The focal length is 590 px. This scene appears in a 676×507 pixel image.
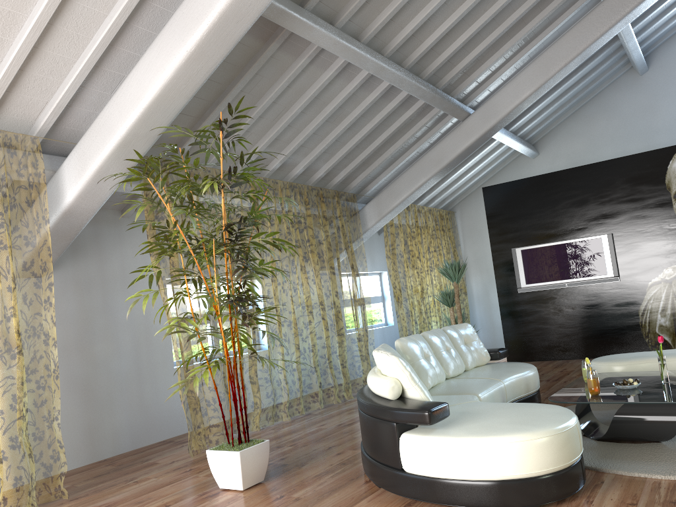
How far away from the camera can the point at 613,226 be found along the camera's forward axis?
25.4ft

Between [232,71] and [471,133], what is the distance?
3.41 m

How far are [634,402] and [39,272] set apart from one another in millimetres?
8540

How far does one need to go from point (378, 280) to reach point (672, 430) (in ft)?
22.1

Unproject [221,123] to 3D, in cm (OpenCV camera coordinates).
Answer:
(-76, -85, 384)

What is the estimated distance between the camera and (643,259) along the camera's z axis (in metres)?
7.55

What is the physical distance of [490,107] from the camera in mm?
7041

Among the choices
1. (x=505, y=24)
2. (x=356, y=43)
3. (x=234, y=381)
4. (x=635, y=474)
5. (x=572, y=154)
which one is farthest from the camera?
(x=572, y=154)

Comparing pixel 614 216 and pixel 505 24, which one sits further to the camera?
pixel 614 216

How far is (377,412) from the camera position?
3388 millimetres

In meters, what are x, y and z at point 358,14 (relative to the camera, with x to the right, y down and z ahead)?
(0.18, -2.05, 5.03)

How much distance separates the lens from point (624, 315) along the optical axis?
7.67m

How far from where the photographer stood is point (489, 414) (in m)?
3.36

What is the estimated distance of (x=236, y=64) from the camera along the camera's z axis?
4808 mm

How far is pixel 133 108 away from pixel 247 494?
103 inches

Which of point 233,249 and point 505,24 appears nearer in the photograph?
point 233,249

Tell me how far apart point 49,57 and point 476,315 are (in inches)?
327

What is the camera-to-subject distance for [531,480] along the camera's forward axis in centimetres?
283

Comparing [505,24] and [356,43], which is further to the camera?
[505,24]

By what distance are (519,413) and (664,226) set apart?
5323mm

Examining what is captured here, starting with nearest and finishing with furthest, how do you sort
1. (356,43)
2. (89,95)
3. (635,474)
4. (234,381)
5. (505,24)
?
(635,474)
(234,381)
(89,95)
(356,43)
(505,24)

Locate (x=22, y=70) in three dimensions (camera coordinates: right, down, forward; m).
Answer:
(-2.08, -1.21, 3.86)

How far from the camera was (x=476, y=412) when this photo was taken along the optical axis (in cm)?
346
